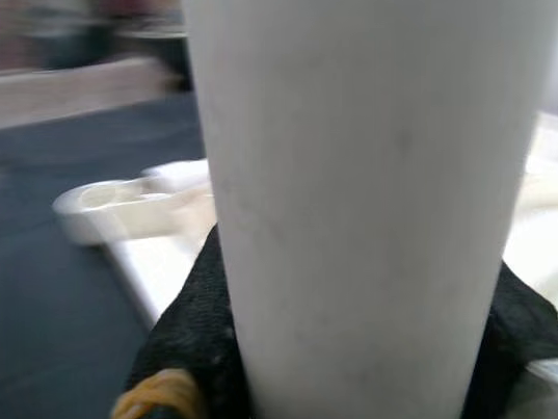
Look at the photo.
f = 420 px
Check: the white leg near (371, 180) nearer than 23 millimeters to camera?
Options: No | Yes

No

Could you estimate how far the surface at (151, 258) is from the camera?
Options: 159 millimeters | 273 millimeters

273 millimeters

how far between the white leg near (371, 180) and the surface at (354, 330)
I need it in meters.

0.019 meters.

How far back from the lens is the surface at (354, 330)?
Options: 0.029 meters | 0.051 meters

0.051 meters

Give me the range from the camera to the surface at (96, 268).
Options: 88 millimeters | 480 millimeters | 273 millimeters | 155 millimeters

273 millimeters

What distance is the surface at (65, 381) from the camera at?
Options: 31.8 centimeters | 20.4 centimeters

20.4 centimeters

